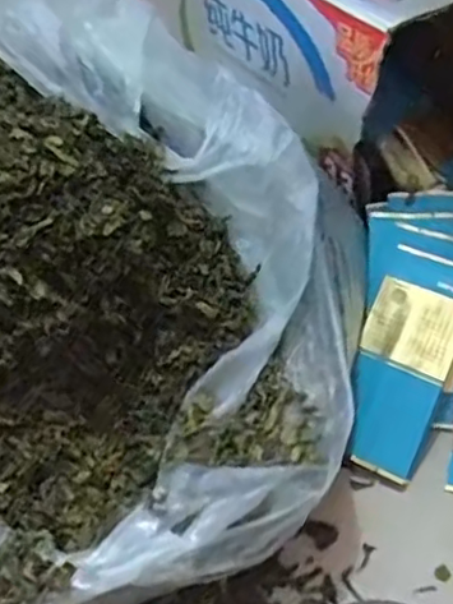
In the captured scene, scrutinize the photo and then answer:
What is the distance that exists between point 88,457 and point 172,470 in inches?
1.72

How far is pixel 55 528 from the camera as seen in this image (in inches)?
13.66

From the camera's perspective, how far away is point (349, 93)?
461 millimetres

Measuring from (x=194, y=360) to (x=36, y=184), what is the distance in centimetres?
13.1

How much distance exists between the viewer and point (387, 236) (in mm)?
460

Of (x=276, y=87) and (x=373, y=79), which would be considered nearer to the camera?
(x=373, y=79)

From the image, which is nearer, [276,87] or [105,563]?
[105,563]

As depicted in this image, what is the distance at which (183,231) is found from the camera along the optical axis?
39.3 centimetres

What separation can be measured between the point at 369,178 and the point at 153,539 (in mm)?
308

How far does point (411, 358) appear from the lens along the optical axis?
0.433 meters

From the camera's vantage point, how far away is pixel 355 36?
0.418 meters

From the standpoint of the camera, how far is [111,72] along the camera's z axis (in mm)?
396

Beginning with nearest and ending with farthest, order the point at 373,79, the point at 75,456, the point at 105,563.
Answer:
the point at 105,563 < the point at 75,456 < the point at 373,79

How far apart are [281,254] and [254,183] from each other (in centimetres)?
4.3

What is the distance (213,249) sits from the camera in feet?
1.320

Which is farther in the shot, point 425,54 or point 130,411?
point 425,54

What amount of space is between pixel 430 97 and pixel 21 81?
0.299 meters

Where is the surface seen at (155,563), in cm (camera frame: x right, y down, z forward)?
(-3.0, 10.8, 31.8)

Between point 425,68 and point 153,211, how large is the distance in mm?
256

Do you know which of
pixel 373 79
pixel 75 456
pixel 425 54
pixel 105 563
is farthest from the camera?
pixel 425 54

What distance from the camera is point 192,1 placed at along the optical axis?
24.01 inches

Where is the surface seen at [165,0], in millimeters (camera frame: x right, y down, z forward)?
(-57, -280, 652)

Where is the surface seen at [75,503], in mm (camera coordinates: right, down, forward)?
(-72, 95, 365)
